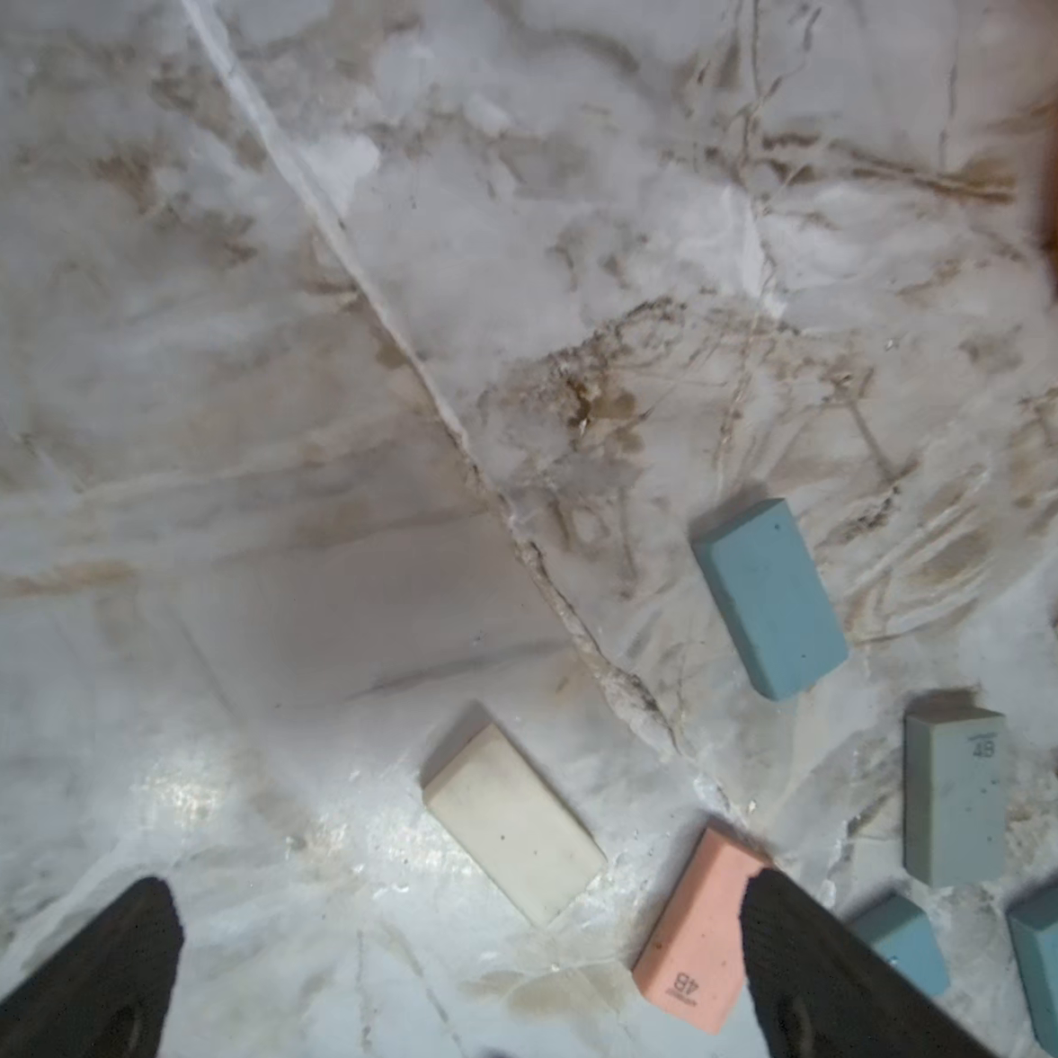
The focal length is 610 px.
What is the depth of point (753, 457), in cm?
16.4
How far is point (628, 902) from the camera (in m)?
0.167
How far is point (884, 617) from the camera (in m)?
0.173
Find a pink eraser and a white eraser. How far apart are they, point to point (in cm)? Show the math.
Pink eraser: at (691, 935), depth ≈ 15.9 cm
White eraser: at (512, 811), depth ≈ 16.1 cm
Gap across the image ≈ 5.5 cm
Depth gap = 16.1 − 15.9 = 0.2 cm
Distance = √(gap across the image² + depth gap²) = √(5.5² + 0.2²) = 5.5 cm
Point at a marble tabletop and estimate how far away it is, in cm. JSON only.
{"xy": [26, 420], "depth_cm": 13.9}
